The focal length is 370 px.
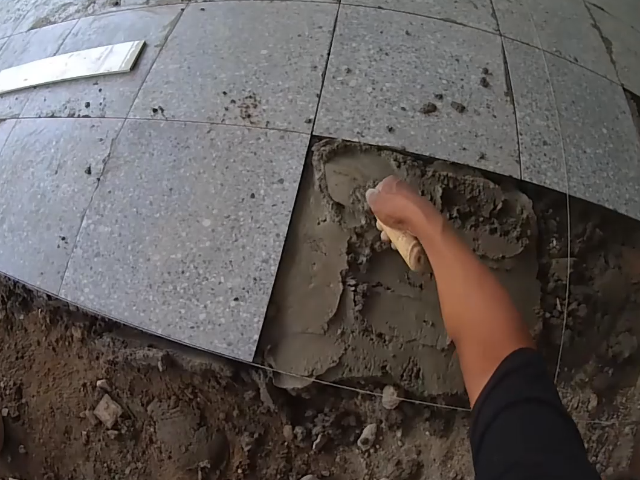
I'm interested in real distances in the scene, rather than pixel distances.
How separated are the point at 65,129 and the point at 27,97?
0.256 m

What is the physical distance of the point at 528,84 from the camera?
0.685m

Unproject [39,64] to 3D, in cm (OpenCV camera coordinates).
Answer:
(-78.0, -53.1, 75.9)

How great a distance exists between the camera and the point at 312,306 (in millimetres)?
565

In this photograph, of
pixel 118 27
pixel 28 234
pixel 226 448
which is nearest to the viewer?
pixel 226 448

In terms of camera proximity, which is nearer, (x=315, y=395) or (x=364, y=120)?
(x=315, y=395)

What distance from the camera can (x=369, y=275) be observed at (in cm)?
58.1

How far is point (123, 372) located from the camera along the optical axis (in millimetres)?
593

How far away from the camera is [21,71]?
75.5 cm

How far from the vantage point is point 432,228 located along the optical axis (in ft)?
1.331

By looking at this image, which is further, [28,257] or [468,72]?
[468,72]

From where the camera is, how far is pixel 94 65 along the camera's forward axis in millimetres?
726

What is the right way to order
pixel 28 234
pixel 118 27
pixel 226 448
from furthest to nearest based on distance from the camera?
pixel 118 27
pixel 28 234
pixel 226 448

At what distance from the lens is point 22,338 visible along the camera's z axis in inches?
24.72

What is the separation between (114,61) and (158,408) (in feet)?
2.549

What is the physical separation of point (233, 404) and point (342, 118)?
1.766ft

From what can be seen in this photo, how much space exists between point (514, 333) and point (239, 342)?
389 mm

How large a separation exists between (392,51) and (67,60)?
0.839 m

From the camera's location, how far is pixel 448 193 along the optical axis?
613 millimetres

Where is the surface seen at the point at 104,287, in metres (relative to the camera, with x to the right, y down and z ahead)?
(-0.374, 0.084, 0.569)

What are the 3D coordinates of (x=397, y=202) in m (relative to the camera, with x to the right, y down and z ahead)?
(0.096, -0.045, 0.450)

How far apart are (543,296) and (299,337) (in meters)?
0.439

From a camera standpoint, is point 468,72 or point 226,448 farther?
point 468,72
